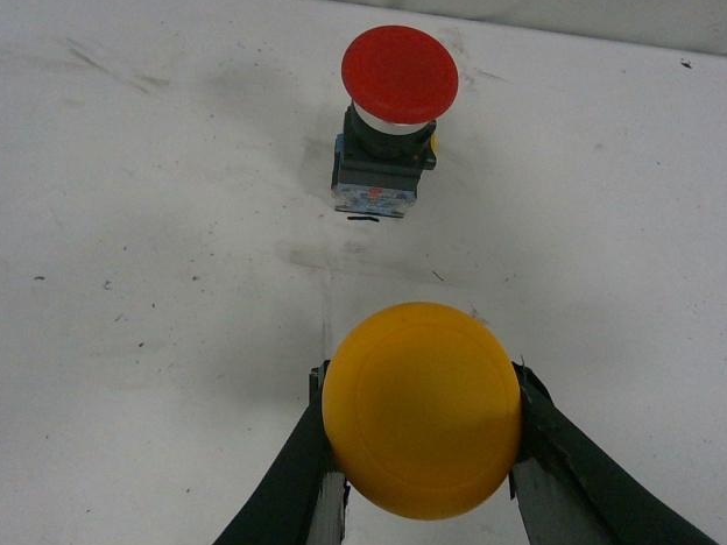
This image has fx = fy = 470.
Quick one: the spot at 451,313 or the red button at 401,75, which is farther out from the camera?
The red button at 401,75
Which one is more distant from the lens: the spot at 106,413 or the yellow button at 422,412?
The spot at 106,413
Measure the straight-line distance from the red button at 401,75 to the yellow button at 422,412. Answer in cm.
Approximately 11.5 cm
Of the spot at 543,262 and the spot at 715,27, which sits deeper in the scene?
The spot at 715,27
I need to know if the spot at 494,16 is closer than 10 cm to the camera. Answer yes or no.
No
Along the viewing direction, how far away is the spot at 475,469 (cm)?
Approximately 7.8 cm
